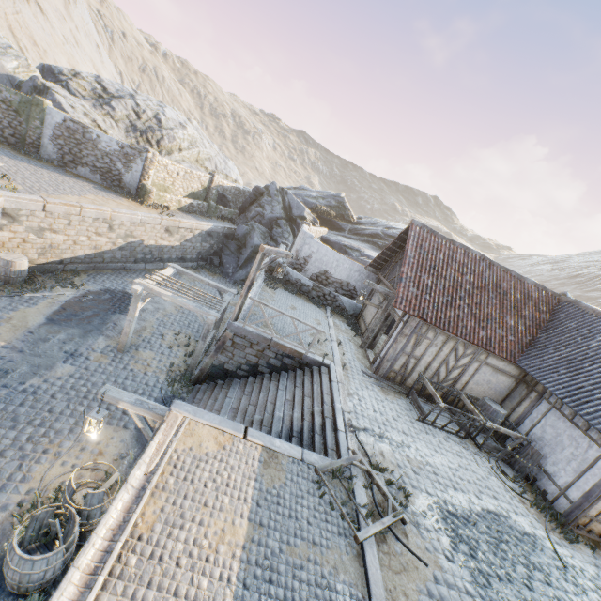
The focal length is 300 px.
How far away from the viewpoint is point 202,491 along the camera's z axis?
514cm

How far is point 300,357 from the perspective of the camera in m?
11.1

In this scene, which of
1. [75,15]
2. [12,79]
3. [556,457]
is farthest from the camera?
[75,15]

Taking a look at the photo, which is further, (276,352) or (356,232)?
(356,232)

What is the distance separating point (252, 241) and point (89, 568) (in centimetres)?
2149

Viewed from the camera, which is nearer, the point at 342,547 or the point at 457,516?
the point at 342,547

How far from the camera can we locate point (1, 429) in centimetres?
760

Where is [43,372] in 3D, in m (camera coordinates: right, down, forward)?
(-8.13, 2.27, 9.52)

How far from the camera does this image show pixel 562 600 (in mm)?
6422

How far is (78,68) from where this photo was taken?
156 feet

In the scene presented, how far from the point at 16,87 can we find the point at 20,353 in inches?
816

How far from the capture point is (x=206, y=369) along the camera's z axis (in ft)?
37.7

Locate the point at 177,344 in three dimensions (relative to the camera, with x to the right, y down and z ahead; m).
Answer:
(-5.60, 2.00, 13.74)

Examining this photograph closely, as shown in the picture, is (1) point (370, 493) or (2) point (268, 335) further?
(2) point (268, 335)

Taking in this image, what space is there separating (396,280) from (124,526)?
476 inches

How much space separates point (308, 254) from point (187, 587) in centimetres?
1490

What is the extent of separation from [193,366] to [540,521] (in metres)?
12.0

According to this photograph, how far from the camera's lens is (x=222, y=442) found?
6.18 m

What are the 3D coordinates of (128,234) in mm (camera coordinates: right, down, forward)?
(-9650, -3707, 16828)

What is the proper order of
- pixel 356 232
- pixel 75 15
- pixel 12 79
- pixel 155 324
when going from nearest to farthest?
pixel 155 324 → pixel 12 79 → pixel 356 232 → pixel 75 15

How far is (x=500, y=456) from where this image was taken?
10.3 metres

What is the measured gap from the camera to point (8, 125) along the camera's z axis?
1739cm

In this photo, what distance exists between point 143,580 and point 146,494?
1051 millimetres
